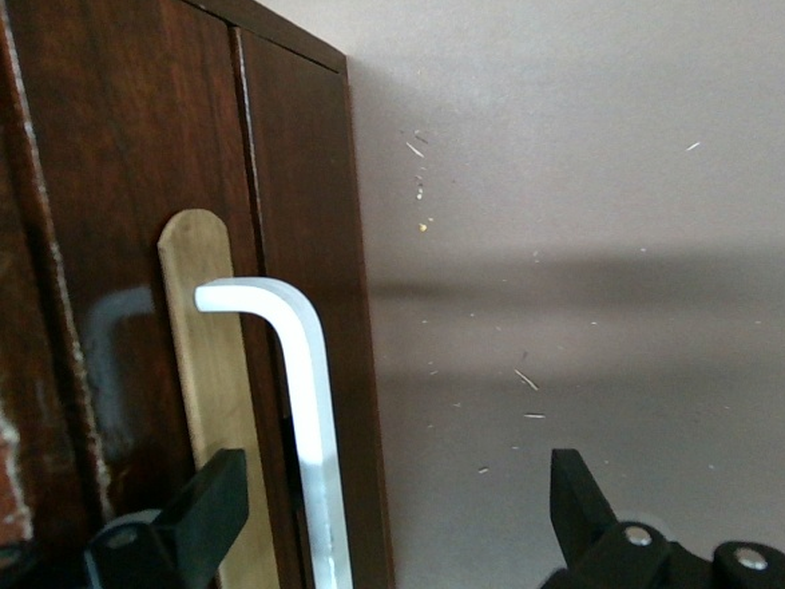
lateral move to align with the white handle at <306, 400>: 2.5 centimetres left
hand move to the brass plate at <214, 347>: 5.2 centimetres left, 4.3 centimetres up, 1.4 centimetres back
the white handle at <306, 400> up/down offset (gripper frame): 2.8 centimetres up
